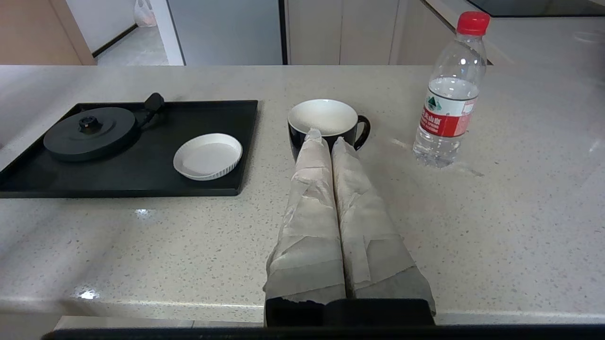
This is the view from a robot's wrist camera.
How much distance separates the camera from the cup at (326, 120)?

Roughly 42.2 cm

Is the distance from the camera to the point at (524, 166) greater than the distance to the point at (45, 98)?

No

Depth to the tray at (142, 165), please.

Roughly 46.1 cm

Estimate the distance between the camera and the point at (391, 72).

Roughly 67.0 cm

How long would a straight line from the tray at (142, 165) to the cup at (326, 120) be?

Roughly 28.3 cm

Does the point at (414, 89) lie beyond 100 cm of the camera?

No

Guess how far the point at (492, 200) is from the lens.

Roughly 40.5 cm

